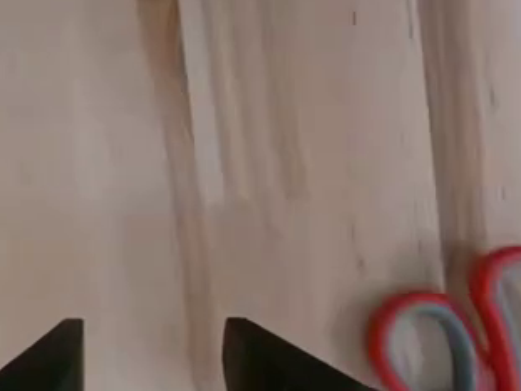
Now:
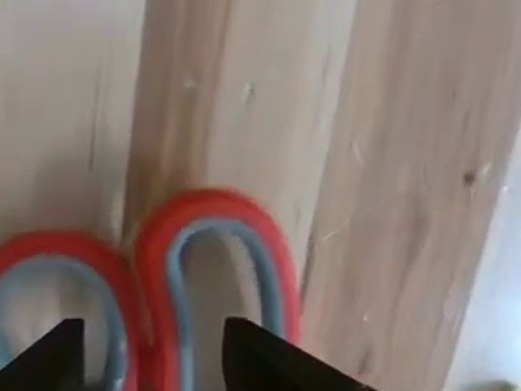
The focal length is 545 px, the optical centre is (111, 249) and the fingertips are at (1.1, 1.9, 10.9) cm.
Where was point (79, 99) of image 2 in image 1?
[406, 217]
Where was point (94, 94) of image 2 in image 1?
[414, 212]
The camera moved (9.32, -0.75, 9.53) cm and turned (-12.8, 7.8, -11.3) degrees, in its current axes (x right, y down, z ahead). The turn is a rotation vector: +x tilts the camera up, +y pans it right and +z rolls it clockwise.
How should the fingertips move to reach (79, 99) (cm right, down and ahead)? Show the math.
Same point in image 1: (406, 217)
Lens distortion: small
With the camera's turn undone = (406, 217) rotated by (12.8, -7.8, 11.3) degrees = (335, 148)
Parallax in x = 335 - 79 = 256 px
Pixels from centre = 335 - 111 = 224 px
Depth = (focal length × move right - pixels from centre × move ahead) / parallax = (545 × 9.32 - 224 × 9.53) / 256 = (5079.4 - 2134.72) / 256 = 2944.68 / 256 = 11.5 cm
Right of the camera = (x - centre x) × depth / focal length = (79 - 111) × 11.5 / 545 = -0.7 cm
Down from the camera = (y - centre y) × depth / focal length = (99 - 249) × 11.5 / 545 = -3.2 cm
From the fingertips = (right, down, depth) - fingertips = (-0.7, -3.2, 11.5) - (1.1, 1.9, 10.9) = (-1.8, -5.1, 0.6) cm
If I closed now, would that point be between the fingertips? no
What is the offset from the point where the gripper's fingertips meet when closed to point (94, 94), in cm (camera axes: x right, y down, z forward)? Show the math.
Same point in image 1: (414, 212)
Lens distortion: small
With the camera's turn undone = (414, 212) rotated by (12.8, -7.8, 11.3) degrees = (343, 145)
Parallax in x = 343 - 94 = 249 px
Pixels from centre = 343 - 111 = 232 px
Depth = (focal length × move right - pixels from centre × move ahead) / parallax = (545 × 9.32 - 232 × 9.53) / 249 = (5079.4 - 2210.96) / 249 = 2868.44 / 249 = 11.5 cm
Right of the camera = (x - centre x) × depth / focal length = (94 - 111) × 11.5 / 545 = -0.4 cm
Down from the camera = (y - centre y) × depth / focal length = (94 - 249) × 11.5 / 545 = -3.3 cm
From the fingertips = (right, down, depth) - fingertips = (-0.4, -3.3, 11.5) - (1.1, 1.9, 10.9) = (-1.5, -5.2, 0.6) cm
If I closed now, would that point be between the fingertips? no
